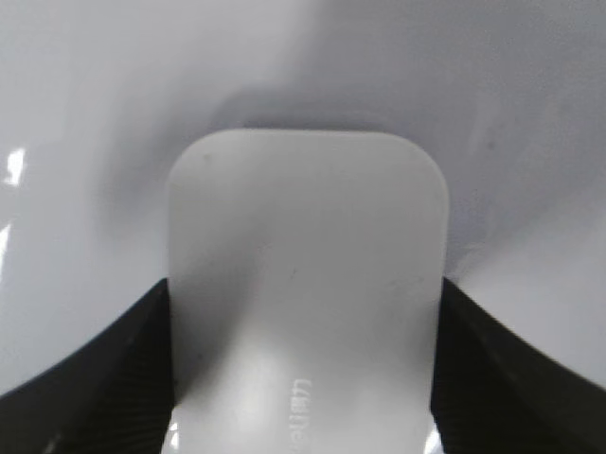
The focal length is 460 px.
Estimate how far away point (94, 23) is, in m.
0.116
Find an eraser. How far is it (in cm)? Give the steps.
Location: (303, 274)
Opposite edges: (169, 290), (439, 295)
Span in pixels = sqrt((439 - 169)^2 + (295 - 290)^2) = 270 px
Actual span: about 6.1 cm
Distance = focal length * actual span / span in pixels = 460 * 6.1 / 270 = 10.4 cm
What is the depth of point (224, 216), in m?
0.099
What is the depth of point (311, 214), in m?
0.099
